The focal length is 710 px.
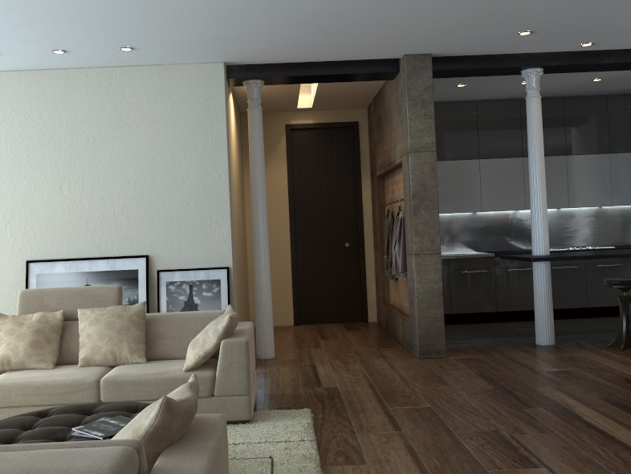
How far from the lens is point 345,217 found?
10026 mm

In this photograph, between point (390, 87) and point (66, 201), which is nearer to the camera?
point (66, 201)

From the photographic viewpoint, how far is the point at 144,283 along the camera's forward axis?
684 centimetres

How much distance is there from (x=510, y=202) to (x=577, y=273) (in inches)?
49.9

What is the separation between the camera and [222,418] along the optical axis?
2.72 meters

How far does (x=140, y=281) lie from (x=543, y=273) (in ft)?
13.5

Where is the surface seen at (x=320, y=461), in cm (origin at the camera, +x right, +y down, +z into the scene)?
(3, 125, 400)

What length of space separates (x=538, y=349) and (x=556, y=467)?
3.69 metres

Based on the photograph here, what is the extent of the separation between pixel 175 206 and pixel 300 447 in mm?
3359

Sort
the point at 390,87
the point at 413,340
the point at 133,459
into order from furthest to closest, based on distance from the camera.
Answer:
1. the point at 390,87
2. the point at 413,340
3. the point at 133,459

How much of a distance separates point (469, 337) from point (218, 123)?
3.77 metres

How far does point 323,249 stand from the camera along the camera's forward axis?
1001 centimetres

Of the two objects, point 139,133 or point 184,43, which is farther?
point 139,133

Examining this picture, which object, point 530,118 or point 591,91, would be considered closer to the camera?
point 530,118

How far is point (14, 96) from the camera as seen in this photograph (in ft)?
22.4

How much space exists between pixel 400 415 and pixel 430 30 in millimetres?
3324

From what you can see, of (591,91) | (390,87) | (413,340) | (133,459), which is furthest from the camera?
(591,91)

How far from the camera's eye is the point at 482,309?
9378 mm

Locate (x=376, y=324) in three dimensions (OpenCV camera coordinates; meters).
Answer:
(0.83, 1.19, 9.70)

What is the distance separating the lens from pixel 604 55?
24.4 feet

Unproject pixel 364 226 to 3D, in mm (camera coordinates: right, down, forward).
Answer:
(675, -141, 9953)

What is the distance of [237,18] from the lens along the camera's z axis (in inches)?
219

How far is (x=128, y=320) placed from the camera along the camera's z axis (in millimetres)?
5205
